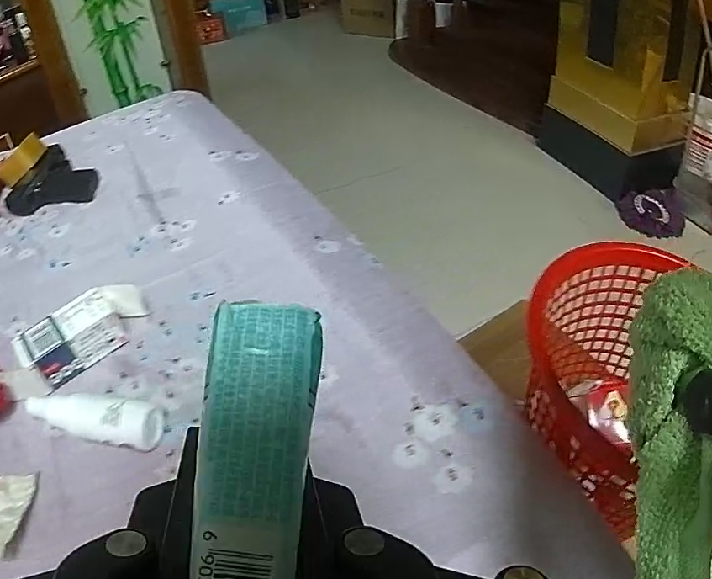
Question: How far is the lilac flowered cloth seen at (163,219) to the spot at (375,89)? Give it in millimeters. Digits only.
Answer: 2361

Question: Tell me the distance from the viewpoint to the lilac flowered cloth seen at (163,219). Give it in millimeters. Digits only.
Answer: 459

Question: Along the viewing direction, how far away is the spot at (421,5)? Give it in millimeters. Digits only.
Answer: 2811

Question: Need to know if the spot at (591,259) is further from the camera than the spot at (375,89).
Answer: no

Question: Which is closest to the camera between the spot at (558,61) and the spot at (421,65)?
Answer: spot at (558,61)

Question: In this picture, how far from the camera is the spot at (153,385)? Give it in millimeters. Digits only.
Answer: 316

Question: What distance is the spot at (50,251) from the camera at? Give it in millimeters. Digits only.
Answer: 434

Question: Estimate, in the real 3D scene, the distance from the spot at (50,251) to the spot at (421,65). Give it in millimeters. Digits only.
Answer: 2709

